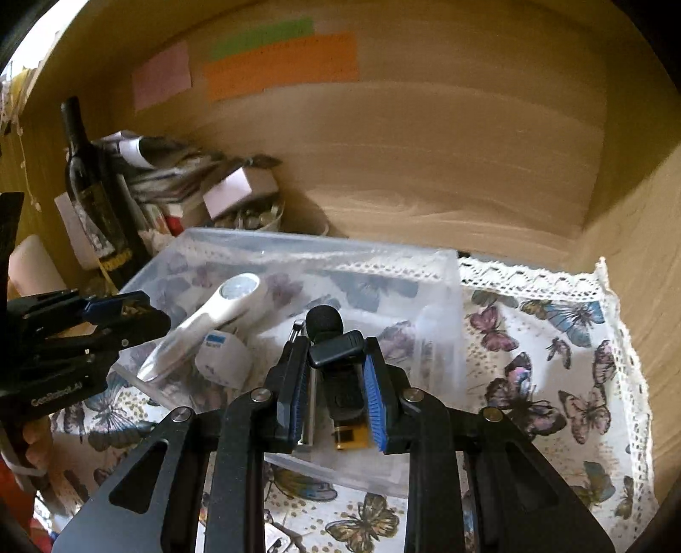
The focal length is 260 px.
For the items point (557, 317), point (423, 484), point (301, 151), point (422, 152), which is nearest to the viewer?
point (423, 484)

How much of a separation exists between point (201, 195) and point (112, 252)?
143 millimetres

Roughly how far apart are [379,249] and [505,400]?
15.8cm

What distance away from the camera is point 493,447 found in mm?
49

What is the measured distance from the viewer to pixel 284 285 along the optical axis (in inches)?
10.80

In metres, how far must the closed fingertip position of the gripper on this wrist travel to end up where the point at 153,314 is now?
0.119

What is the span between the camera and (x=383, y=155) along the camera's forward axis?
28.0cm

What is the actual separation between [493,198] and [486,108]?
112mm

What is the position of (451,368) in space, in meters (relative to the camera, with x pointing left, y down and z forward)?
(-0.093, 0.068, 0.186)

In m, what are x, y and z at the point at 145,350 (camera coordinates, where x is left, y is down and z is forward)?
(0.191, 0.069, 0.210)

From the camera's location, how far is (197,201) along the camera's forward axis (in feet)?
0.955

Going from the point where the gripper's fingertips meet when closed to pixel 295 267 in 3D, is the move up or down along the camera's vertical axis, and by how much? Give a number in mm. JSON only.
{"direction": "up", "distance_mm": 53}

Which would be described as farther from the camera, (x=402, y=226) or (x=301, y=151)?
(x=402, y=226)

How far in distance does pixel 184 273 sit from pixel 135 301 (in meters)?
0.149

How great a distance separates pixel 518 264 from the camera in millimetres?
237

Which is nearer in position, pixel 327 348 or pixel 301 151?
pixel 327 348

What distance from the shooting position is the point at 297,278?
11.03 inches

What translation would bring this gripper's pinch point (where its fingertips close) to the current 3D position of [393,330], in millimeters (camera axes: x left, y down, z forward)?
(-51, 5, 93)

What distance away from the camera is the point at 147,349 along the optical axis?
0.694 feet

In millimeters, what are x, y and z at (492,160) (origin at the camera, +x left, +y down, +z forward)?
(-184, -141, 240)

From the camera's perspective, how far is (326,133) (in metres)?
0.280

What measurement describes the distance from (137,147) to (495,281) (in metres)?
0.430

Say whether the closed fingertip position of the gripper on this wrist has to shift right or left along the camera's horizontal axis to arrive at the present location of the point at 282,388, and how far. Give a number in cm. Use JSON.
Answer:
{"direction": "left", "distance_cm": 1.8}

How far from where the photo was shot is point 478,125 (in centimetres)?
22.0

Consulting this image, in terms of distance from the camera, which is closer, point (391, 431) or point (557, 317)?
point (391, 431)

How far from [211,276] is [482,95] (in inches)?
14.76

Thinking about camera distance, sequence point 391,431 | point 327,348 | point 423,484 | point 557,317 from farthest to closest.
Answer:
point 557,317 → point 327,348 → point 391,431 → point 423,484
